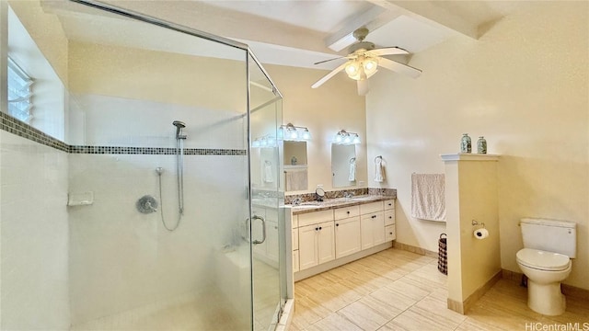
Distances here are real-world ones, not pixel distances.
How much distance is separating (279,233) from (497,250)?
8.12ft

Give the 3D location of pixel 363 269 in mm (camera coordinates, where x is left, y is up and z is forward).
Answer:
(-857, -1305, 3137)

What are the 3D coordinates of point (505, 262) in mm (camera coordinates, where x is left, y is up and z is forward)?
(-2381, -1095, 2830)

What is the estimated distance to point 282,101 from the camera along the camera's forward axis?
10.8ft

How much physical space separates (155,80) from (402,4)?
7.87 feet

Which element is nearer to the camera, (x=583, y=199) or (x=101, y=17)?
(x=101, y=17)

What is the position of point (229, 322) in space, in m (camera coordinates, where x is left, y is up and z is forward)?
(0.55, -1.33, 2.12)

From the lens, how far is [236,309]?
2162 mm

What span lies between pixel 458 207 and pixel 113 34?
10.9ft

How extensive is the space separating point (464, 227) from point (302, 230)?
1568 mm

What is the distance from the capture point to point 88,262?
202 cm

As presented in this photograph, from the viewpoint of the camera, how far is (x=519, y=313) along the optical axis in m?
2.16

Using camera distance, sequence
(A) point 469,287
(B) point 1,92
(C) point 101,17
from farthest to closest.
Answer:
(A) point 469,287 > (C) point 101,17 > (B) point 1,92

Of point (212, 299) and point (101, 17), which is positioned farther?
point (212, 299)

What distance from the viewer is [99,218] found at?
206 cm

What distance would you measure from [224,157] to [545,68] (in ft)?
11.1

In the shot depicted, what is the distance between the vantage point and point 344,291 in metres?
2.60

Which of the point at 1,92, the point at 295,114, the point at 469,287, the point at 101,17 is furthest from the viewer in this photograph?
the point at 295,114

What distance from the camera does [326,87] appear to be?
3820 mm

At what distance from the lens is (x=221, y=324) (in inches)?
83.5

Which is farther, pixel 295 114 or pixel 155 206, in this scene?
pixel 295 114

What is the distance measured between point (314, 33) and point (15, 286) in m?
3.15

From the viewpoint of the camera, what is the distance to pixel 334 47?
3.07m
